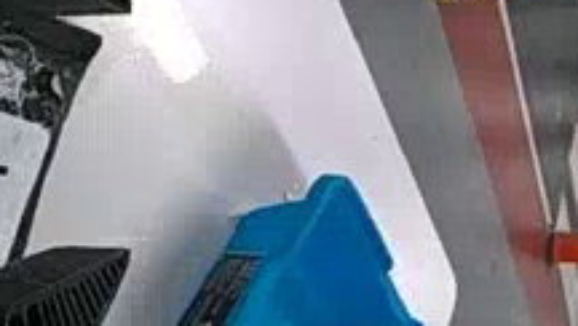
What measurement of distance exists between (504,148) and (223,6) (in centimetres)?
359.4

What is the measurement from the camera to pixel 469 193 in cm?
320.2

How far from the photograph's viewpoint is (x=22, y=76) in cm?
25.3

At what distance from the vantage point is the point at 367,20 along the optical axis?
2.096m

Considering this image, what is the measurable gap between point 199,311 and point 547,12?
4643 mm

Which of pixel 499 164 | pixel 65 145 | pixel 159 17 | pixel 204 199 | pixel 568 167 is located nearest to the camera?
pixel 65 145

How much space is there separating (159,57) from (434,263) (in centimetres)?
48.0

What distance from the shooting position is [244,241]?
37.5 cm

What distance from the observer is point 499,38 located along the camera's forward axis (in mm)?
3379

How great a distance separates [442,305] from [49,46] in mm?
604

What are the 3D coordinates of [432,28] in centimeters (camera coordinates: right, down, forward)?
(65.0, -61.4, 256.0)

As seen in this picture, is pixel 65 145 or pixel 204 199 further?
pixel 204 199

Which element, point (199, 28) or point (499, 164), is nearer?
point (199, 28)

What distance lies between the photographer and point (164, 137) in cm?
34.4

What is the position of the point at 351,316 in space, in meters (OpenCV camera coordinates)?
(0.054, 0.130, 0.496)

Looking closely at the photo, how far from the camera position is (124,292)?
0.329m

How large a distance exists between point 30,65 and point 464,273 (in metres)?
3.281

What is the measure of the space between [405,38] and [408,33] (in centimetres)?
3.0

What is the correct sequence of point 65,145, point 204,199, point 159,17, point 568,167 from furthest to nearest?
point 568,167, point 204,199, point 159,17, point 65,145

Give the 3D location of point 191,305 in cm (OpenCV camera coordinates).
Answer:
(-5.8, 8.6, 35.8)

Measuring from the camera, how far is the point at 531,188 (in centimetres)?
426.1

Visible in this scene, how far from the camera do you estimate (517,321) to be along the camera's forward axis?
13.893ft

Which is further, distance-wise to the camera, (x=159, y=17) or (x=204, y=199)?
(x=204, y=199)
